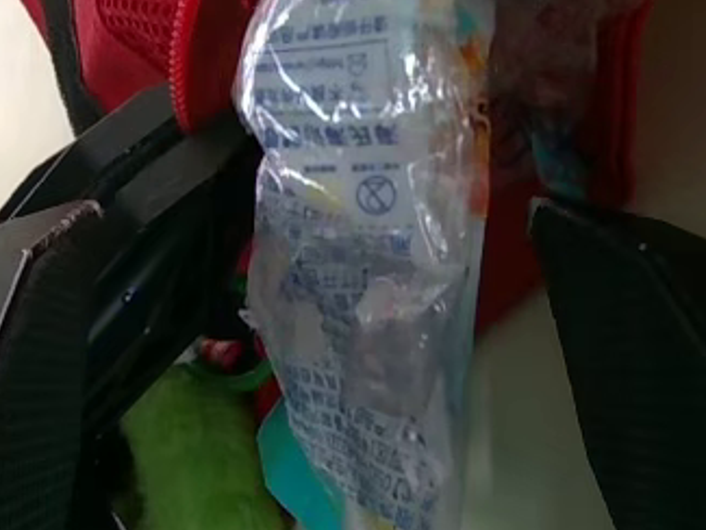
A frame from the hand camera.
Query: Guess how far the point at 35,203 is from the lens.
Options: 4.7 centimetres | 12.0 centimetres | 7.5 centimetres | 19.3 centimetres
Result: 12.0 centimetres
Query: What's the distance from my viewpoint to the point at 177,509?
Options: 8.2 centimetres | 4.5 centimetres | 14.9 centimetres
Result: 14.9 centimetres
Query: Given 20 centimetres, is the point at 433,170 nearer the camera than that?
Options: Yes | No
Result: Yes
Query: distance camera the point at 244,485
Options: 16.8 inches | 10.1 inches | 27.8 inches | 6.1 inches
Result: 6.1 inches
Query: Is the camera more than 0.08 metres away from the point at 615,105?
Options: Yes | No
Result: Yes
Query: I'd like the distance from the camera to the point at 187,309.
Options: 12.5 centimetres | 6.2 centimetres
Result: 12.5 centimetres
